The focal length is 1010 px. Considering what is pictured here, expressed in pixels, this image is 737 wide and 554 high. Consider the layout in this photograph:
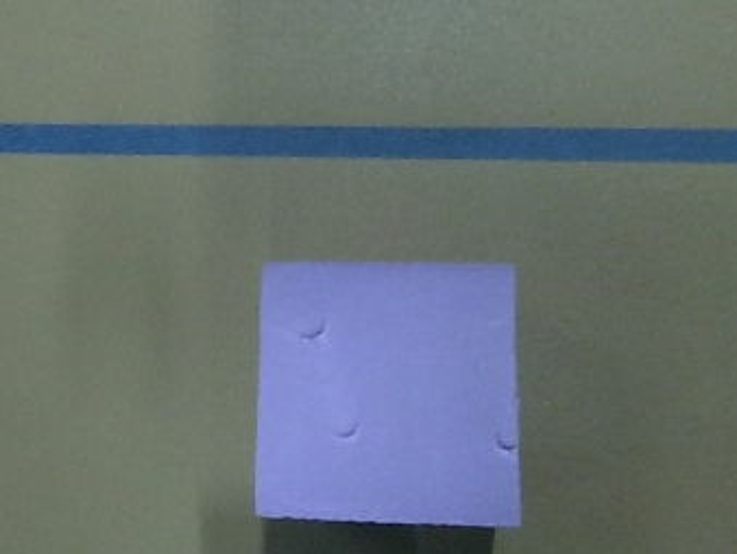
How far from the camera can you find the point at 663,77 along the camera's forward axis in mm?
311

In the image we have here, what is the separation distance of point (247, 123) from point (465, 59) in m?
0.071

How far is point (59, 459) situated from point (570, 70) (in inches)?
7.69

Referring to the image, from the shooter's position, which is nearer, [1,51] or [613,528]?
[613,528]

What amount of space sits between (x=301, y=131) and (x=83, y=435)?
0.115 meters

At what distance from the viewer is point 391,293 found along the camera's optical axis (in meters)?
0.245

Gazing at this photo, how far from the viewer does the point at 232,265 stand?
308 millimetres

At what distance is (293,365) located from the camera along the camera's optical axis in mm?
243

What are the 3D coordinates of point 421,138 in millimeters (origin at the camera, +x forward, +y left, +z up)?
(312, -16, 43)

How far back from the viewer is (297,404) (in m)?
0.242

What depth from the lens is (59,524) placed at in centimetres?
30.0

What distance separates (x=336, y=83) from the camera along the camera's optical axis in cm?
31.5

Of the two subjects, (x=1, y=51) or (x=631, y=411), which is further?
(x=1, y=51)

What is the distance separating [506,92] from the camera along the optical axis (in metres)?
0.313

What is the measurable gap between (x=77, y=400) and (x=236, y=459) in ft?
0.172

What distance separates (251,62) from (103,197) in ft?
0.211

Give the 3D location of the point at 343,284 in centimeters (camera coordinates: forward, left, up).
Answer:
(24.6, 0.6, -0.2)

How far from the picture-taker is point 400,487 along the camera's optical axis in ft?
0.783

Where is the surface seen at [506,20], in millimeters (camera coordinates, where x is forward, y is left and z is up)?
(315, -43, 80)

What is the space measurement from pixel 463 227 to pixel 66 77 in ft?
0.449
